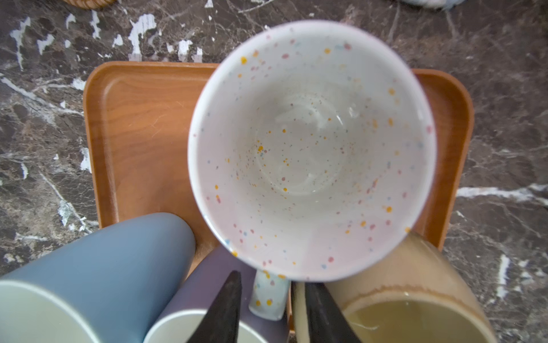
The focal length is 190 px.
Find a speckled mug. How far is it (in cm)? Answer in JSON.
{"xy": [312, 135], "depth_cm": 14.9}
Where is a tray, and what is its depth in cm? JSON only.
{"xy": [139, 97], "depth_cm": 17.1}
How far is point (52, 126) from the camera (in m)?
0.19
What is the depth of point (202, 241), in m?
0.19
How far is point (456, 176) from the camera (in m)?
0.14
